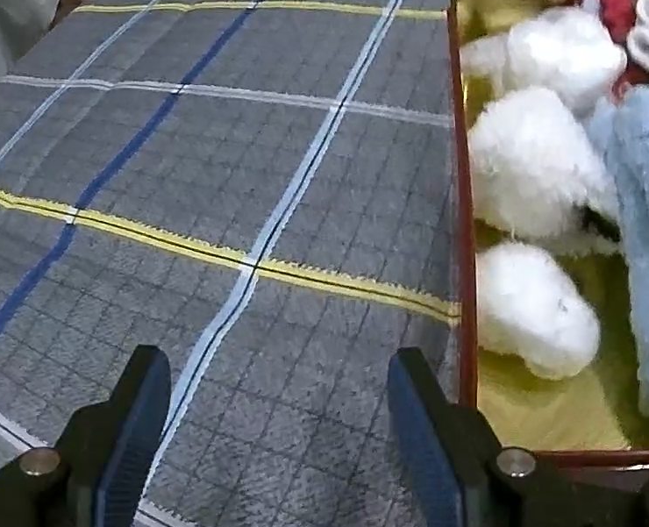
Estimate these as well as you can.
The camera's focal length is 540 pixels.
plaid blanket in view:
YES
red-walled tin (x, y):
x=466, y=221
